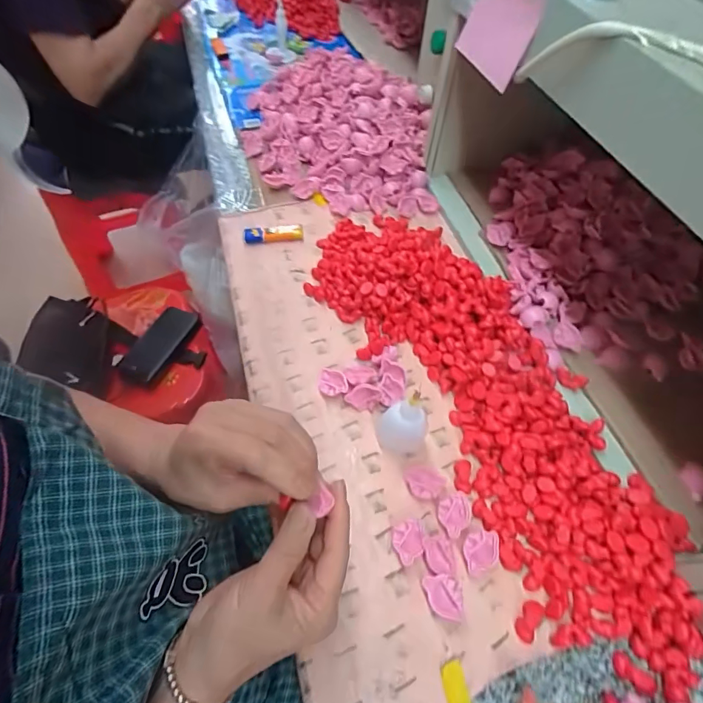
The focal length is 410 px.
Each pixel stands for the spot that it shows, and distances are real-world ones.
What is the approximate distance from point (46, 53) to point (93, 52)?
0.08 m

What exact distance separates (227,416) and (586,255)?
464 mm

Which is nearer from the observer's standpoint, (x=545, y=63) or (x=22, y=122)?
(x=545, y=63)

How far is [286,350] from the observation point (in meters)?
0.46

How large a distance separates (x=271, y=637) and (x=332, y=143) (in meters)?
0.63

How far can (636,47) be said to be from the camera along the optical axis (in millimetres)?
282

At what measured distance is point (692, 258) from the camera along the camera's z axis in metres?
0.54

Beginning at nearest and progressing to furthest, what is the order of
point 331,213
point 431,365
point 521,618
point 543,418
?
point 521,618
point 543,418
point 431,365
point 331,213

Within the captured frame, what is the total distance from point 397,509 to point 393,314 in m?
0.21

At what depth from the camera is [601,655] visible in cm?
32.5

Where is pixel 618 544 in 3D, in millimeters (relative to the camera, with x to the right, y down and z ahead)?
(224, 162, 340)

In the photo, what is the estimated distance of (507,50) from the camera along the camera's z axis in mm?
367

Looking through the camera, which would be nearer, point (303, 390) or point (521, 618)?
point (521, 618)

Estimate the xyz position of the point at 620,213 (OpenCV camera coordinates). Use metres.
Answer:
(0.332, -0.171, 0.500)

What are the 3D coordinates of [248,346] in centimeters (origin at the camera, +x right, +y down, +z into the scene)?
(-11.8, -0.6, 46.3)

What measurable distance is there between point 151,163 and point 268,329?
848mm

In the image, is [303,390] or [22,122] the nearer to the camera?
[303,390]

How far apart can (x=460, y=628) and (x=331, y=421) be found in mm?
206

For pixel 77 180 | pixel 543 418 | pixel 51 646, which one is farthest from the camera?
pixel 77 180

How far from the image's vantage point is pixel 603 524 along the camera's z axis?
0.35 m

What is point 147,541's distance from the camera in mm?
262

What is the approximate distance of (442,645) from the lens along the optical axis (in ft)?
1.04

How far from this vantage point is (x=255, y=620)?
24.9 centimetres
